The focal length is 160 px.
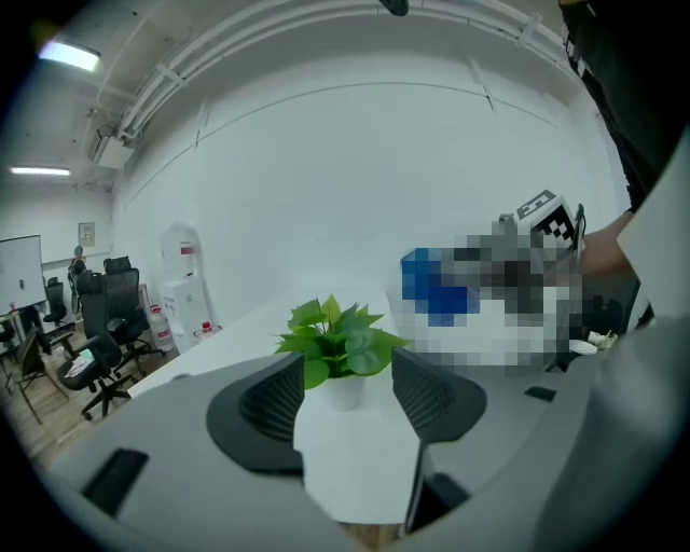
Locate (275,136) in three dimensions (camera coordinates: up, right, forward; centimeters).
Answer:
(90.6, -46.2, 82.1)

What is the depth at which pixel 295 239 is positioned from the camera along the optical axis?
943 mm

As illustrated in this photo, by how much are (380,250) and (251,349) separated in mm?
758

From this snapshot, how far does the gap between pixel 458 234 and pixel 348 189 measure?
67.6cm

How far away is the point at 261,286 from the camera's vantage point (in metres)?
1.039

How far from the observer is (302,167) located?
2.781ft

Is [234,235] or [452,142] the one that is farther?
[234,235]

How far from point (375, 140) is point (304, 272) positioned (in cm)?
88.2

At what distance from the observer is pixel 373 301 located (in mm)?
758

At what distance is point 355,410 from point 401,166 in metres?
1.044

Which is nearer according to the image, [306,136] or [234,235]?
[306,136]

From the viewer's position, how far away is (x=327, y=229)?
35.65 inches

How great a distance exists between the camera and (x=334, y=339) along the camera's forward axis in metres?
0.219

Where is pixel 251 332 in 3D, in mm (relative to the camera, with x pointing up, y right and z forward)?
(-216, -356, 544)

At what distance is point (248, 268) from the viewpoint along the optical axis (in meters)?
1.027

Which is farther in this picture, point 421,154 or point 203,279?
point 203,279

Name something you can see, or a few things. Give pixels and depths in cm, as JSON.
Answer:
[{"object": "small white pot", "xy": [343, 389], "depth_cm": 23.7}]

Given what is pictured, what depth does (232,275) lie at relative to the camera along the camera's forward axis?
1.056 m
